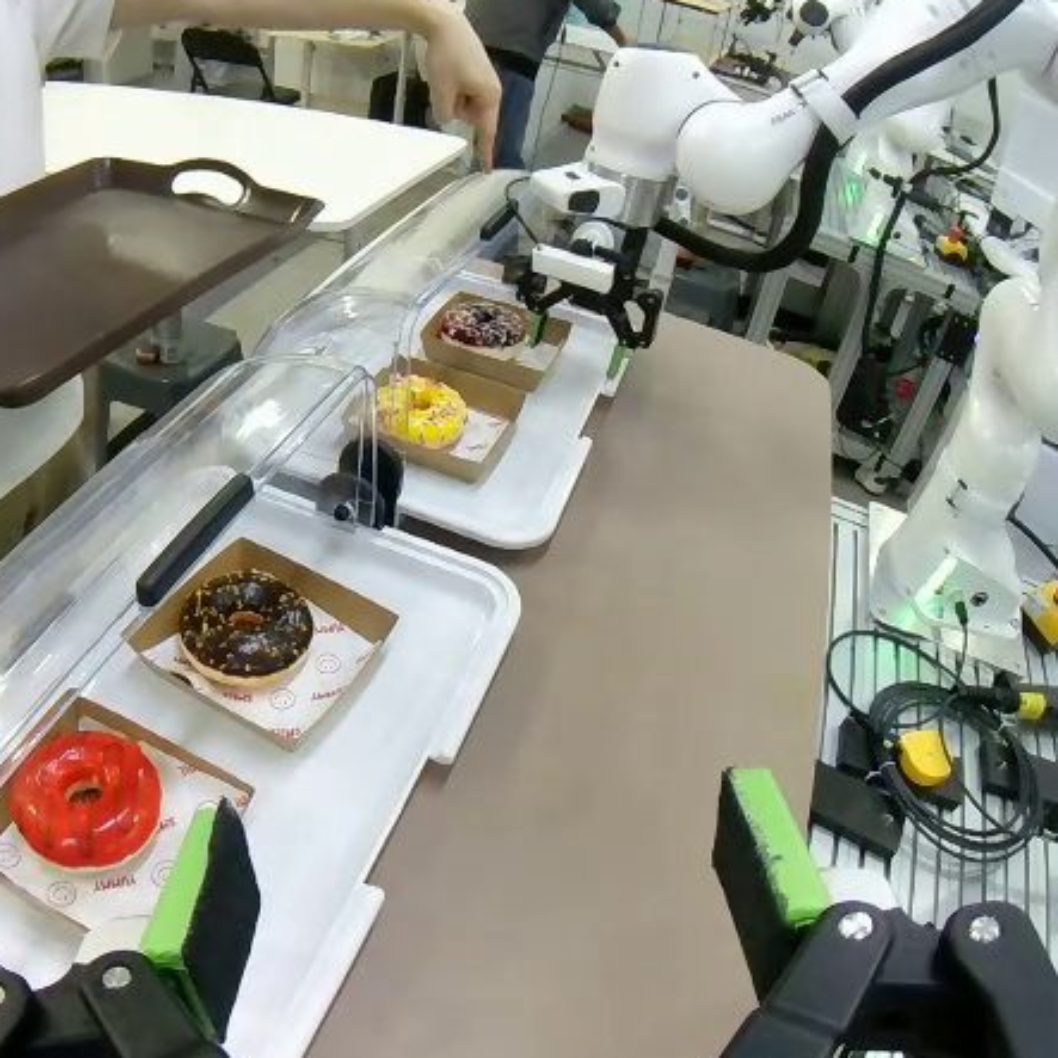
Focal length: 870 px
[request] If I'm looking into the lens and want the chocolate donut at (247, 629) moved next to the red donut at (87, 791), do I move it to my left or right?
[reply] right
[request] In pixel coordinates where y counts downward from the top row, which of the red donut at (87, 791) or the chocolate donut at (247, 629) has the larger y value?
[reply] the red donut
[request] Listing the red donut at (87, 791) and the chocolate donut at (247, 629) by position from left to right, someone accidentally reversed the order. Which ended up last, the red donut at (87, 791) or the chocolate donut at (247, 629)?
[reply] the red donut
